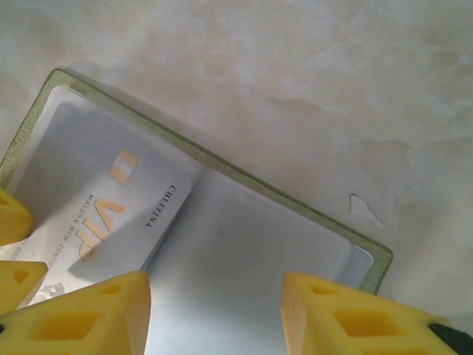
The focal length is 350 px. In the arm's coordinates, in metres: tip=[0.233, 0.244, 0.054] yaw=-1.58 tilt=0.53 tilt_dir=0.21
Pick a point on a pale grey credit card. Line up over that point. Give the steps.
Pale grey credit card: pixel (102, 197)
Spot straight below the gripper: (227, 260)
Error right in the image ≈ -0.048 m
Error up in the image ≈ 0.023 m
Image right, in the arm's axes = (cos(yaw), sin(yaw)) = (cos(-1.58), sin(-1.58)) = (-0.009, -1.000)
Image up, in the arm's axes = (-sin(yaw), cos(yaw)) = (1.000, -0.009)
Move = error right · image right + error up · image up = -0.048 · (-0.009, -1.000) + 0.023 · (1.000, -0.009) = (0.023, 0.048) m
Target = tip + move = (0.233, 0.244) + (0.023, 0.048) = (0.256, 0.292) m
Length of the move = √(0.023² + 0.048²) = 0.053 m
Lined up to begin with (within 0.02 m)? 0.053 ≥ 0.02, so no
